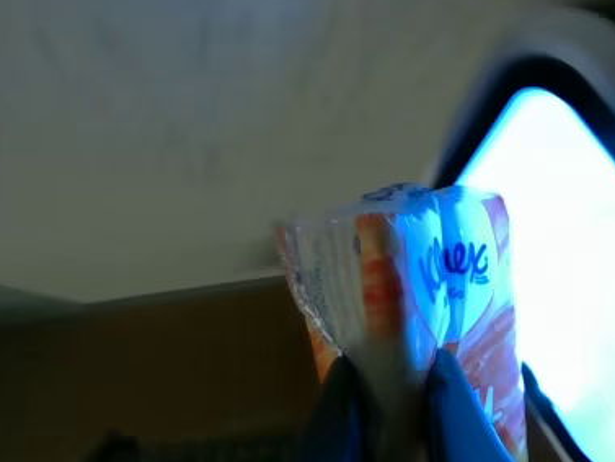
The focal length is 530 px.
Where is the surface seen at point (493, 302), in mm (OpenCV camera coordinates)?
(35, 14, 98)

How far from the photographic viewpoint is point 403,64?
172 mm

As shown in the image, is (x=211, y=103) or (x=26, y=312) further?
(x=26, y=312)

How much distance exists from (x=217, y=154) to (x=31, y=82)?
0.087m

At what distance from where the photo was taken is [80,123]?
7.46 inches

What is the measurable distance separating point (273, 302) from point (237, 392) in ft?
0.474

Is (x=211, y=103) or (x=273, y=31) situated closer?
(x=273, y=31)

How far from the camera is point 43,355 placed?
0.851 metres

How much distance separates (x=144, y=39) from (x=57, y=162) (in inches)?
3.88

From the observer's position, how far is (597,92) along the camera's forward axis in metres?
0.075

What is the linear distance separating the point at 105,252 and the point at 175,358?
0.508 meters

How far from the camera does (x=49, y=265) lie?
0.404 m

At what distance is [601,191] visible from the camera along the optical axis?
81 millimetres

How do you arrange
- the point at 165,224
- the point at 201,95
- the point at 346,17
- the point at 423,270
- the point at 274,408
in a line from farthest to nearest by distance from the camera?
the point at 274,408 → the point at 165,224 → the point at 201,95 → the point at 346,17 → the point at 423,270

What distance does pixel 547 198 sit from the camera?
0.094 m

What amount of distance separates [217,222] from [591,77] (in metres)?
0.293

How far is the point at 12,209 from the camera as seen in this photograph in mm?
275

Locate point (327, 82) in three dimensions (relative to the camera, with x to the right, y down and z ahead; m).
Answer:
(0.007, -0.051, 0.179)

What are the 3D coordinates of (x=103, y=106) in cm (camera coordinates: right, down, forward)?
(-6.4, -4.0, 17.8)

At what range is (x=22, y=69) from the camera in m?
0.150

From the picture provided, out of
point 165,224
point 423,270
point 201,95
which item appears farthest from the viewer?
point 165,224

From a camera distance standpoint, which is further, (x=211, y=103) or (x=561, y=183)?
(x=211, y=103)

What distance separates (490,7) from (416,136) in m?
0.096
